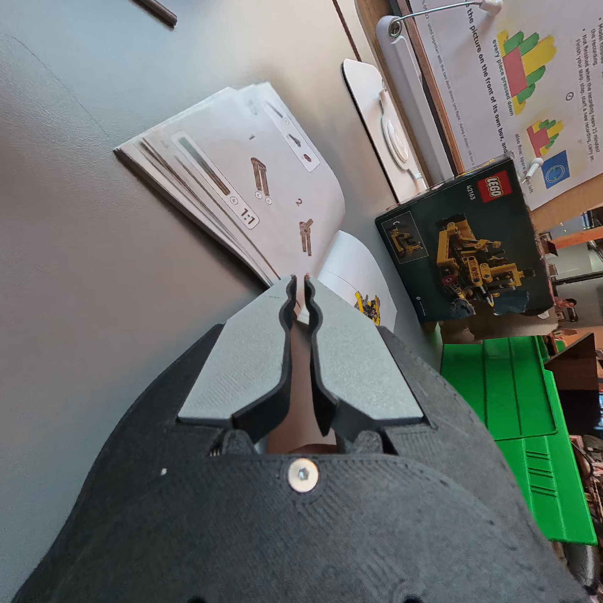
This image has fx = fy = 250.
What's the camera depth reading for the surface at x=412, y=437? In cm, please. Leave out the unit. 6.0
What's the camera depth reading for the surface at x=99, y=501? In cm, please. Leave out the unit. 4.9
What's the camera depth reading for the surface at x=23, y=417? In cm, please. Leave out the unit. 7.4
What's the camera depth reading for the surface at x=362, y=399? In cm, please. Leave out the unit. 6.9
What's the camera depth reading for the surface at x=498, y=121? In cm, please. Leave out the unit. 25.7
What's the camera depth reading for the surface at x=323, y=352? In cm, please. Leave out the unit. 8.3
